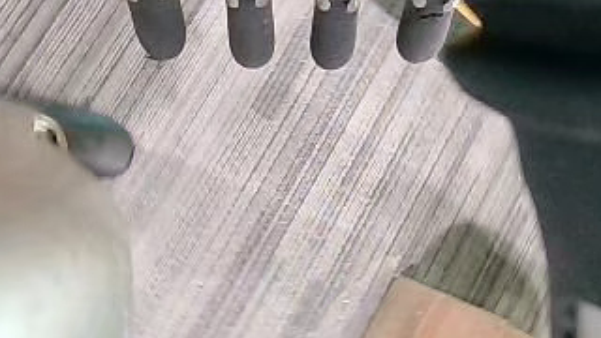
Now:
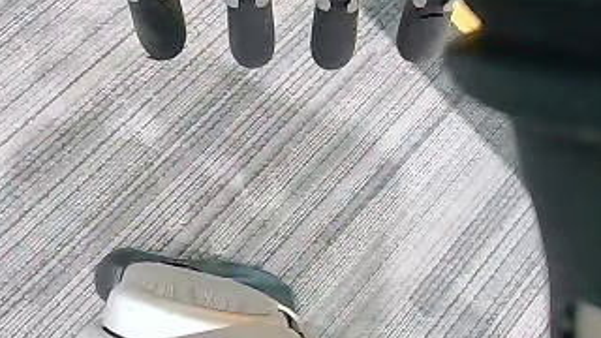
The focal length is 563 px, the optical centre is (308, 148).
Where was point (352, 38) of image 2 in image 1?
on the gripper
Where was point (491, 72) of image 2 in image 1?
on the gripper
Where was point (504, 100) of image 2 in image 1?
on the gripper
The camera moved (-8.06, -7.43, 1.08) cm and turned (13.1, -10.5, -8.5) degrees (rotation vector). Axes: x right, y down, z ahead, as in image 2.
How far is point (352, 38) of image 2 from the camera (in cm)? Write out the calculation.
Match in image 1: it moves with the camera, so can't triangulate
Depth ≈ 18.4 cm
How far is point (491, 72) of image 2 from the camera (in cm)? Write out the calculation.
Match in image 1: it moves with the camera, so can't triangulate
Depth ≈ 6.0 cm
